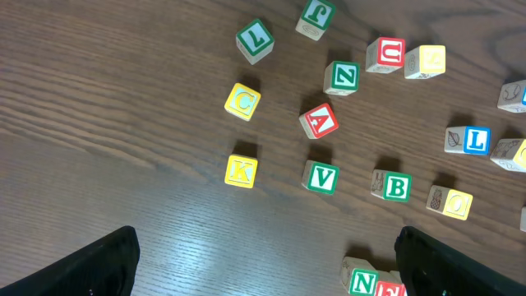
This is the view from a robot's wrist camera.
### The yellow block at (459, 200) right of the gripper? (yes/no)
Yes.

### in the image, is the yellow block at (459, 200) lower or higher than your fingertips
Higher.

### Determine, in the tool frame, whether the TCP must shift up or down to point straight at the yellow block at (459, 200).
Down.

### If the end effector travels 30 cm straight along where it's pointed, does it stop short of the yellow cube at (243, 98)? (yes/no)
No.

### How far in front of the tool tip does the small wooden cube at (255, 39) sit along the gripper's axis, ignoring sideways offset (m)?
0.226 m.

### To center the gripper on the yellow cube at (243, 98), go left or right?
Left.

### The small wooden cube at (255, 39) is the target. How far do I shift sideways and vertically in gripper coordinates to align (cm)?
Left 1.0 cm / up 5.1 cm.

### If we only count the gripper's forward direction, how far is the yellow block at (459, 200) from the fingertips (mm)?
170 mm.

